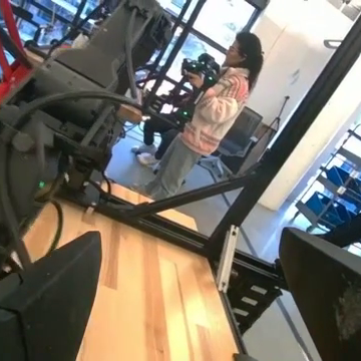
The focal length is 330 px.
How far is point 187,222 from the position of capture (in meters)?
0.947

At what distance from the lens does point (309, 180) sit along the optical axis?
4.819 m

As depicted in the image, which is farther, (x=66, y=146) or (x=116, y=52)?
(x=116, y=52)

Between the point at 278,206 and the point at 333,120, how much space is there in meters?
1.407

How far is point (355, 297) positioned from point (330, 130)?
4.834 metres

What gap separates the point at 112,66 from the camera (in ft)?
1.110

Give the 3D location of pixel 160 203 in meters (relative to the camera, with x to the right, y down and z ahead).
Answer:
(-0.049, 0.055, 0.754)

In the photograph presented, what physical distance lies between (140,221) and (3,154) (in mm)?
569

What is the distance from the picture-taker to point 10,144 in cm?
21.0

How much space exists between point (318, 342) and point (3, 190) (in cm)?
19.7

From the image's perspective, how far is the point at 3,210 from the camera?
20.6 centimetres

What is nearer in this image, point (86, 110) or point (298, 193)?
point (86, 110)

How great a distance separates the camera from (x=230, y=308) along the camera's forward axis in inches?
26.66

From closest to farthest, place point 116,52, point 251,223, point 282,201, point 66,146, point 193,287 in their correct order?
point 66,146, point 116,52, point 193,287, point 251,223, point 282,201

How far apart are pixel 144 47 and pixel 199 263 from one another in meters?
0.512

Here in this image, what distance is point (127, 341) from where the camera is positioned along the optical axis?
463mm

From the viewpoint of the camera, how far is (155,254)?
0.707m

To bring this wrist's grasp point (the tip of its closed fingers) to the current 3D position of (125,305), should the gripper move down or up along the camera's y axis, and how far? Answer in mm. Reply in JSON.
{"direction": "down", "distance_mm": 184}

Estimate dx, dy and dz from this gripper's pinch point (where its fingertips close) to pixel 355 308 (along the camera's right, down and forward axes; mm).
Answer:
(34, 8, -37)

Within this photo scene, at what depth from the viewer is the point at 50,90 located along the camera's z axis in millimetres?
281

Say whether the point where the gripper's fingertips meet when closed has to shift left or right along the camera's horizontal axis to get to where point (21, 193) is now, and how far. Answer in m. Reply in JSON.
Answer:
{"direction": "left", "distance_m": 0.111}

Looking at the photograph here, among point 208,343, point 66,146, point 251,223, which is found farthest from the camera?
point 251,223

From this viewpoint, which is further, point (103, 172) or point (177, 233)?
point (177, 233)

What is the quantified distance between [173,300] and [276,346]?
6.943 ft

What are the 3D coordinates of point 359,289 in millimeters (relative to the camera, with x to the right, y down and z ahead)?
(39, 24, 71)

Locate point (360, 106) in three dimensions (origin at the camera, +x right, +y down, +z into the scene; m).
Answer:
(2.357, -0.967, 4.356)

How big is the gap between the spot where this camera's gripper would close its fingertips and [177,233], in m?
0.713
